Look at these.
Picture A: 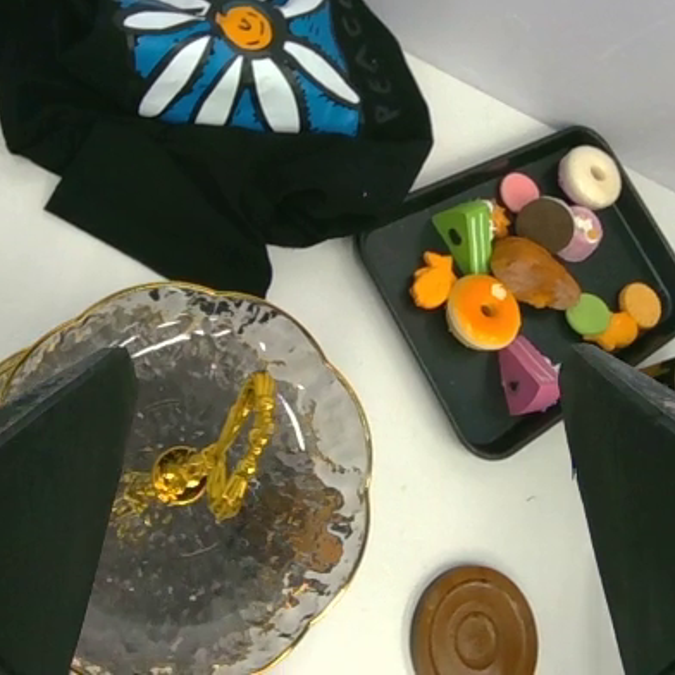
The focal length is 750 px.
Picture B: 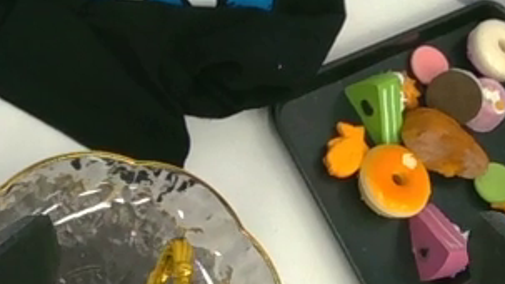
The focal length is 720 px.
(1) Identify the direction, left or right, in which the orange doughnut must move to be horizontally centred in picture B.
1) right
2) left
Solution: 2
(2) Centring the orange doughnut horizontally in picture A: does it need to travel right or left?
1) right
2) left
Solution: 2
